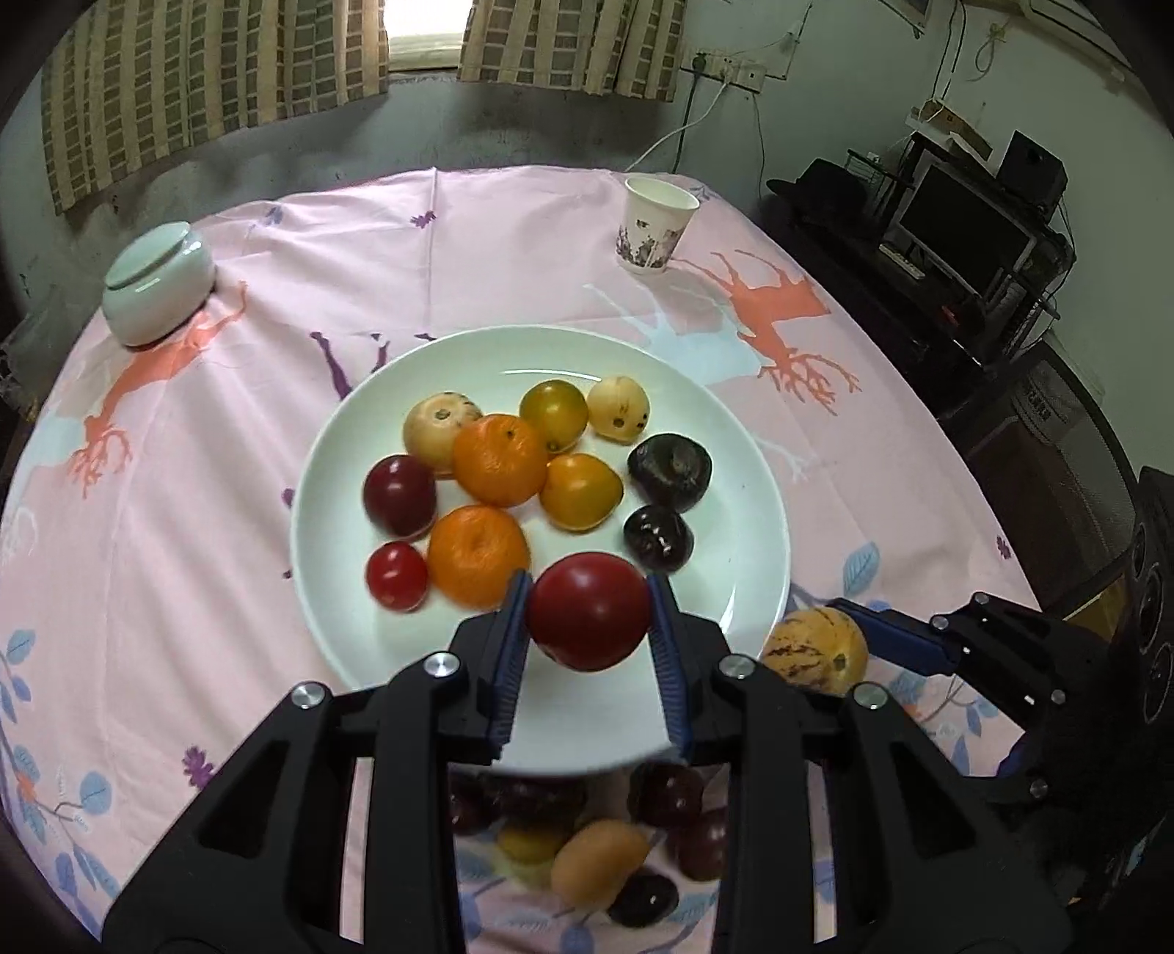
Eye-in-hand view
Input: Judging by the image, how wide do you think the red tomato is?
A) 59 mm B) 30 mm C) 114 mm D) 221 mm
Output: B
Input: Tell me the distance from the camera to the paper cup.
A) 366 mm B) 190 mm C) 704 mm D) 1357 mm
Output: A
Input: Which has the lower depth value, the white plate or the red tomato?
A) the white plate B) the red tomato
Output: B
